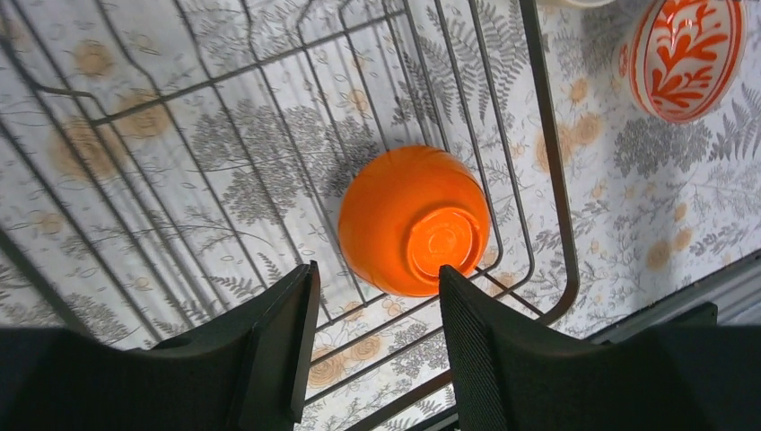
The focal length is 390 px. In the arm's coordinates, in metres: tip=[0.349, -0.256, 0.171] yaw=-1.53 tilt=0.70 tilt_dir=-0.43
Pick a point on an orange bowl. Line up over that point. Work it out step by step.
Orange bowl: pixel (413, 217)
Spot straight below the gripper: (304, 194)
Gap right in the image ~ 0.053 m
Gap up in the image ~ -0.003 m
Image right, in the arm's axes = (cos(yaw), sin(yaw)) = (cos(-1.53), sin(-1.53)) = (0.041, -0.999)
Image up, in the arm's axes = (-sin(yaw), cos(yaw)) = (0.999, 0.041)
Move = gap right * image right + gap up * image up = 0.053 * (0.041, -0.999) + (-0.003) * (0.999, 0.041) = (-0.001, -0.053) m
Target = tip + move = (0.349, -0.256) + (-0.001, -0.053) = (0.348, -0.309) m
Length of the move = sqrt((-0.001)**2 + (-0.053)**2) = 0.053 m
Lined up before the move (within 0.02 m)? 0.053 >= 0.02, so no
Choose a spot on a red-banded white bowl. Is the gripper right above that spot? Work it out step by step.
Red-banded white bowl: pixel (677, 57)
Spot straight below the gripper: (304, 194)
Gap right in the image ~ 0.345 m
Gap up in the image ~ 0.112 m
Image right, in the arm's axes = (cos(yaw), sin(yaw)) = (cos(-1.53), sin(-1.53)) = (0.041, -0.999)
Image up, in the arm's axes = (-sin(yaw), cos(yaw)) = (0.999, 0.041)
Move = gap right * image right + gap up * image up = 0.345 * (0.041, -0.999) + 0.112 * (0.999, 0.041) = (0.126, -0.340) m
Target = tip + move = (0.349, -0.256) + (0.126, -0.340) = (0.475, -0.596) m
Length of the move = sqrt(0.126**2 + (-0.340)**2) = 0.363 m
Lined up (within 0.02 m)? 0.363 >= 0.02, so no
